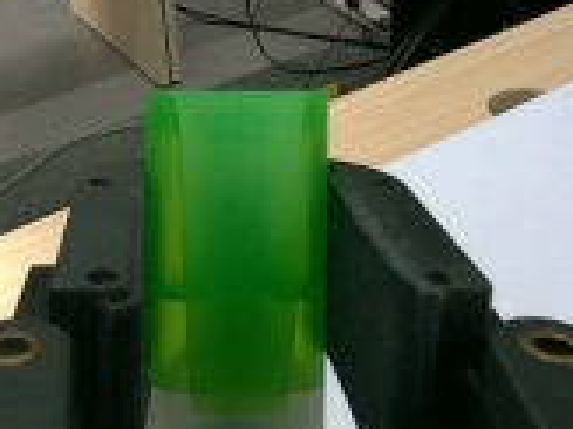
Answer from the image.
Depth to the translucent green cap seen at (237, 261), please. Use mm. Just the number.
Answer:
92
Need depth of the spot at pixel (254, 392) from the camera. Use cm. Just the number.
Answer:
9
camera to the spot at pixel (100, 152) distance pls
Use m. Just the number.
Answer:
1.66
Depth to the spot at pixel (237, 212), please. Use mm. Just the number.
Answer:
91
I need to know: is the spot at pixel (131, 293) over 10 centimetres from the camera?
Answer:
nope
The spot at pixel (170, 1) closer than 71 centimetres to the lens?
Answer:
nope
